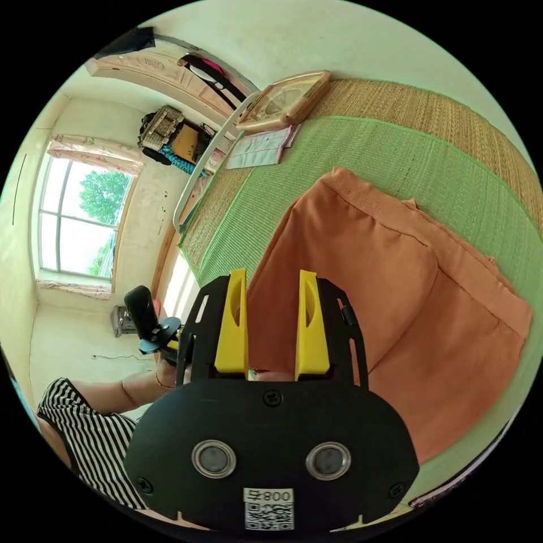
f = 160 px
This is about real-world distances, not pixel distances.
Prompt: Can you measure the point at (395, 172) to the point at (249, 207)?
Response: 0.392 m

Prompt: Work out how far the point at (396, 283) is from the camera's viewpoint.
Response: 0.180 m

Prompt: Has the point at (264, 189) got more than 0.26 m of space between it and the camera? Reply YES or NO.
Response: YES

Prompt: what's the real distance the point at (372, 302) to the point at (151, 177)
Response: 3.062 m

